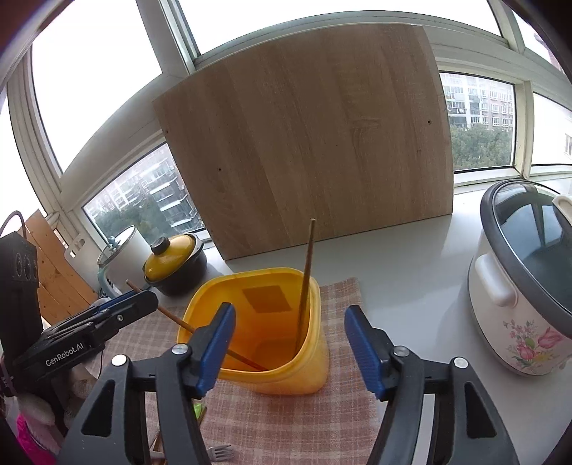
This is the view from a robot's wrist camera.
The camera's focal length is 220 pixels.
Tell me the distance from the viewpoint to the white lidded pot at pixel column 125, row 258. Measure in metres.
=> 0.476 metres
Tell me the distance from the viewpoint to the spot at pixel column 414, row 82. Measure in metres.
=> 0.258 metres
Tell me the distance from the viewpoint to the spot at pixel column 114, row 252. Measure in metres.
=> 0.454 metres
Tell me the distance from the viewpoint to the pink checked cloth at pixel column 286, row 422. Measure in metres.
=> 0.217 metres
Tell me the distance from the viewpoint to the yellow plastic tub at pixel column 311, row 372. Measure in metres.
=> 0.187 metres
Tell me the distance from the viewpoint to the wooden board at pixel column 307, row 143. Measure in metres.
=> 0.354 metres
